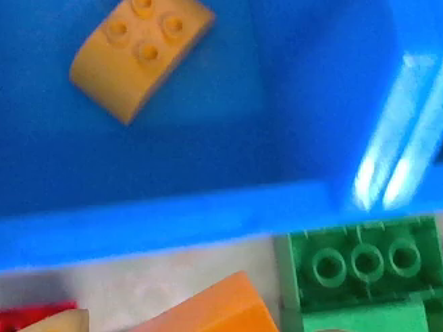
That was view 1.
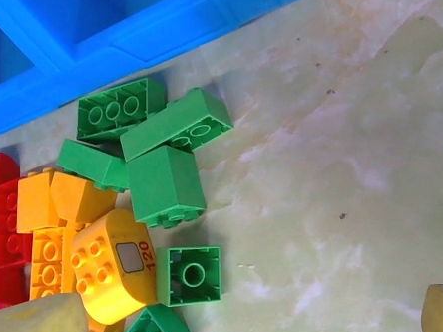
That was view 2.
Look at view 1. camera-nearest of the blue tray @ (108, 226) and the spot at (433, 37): The spot at (433, 37)
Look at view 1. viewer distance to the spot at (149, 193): 22.2 cm
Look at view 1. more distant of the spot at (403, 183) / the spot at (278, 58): The spot at (278, 58)
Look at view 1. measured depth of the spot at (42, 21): 22.7 cm
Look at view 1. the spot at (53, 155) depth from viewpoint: 21.7 cm
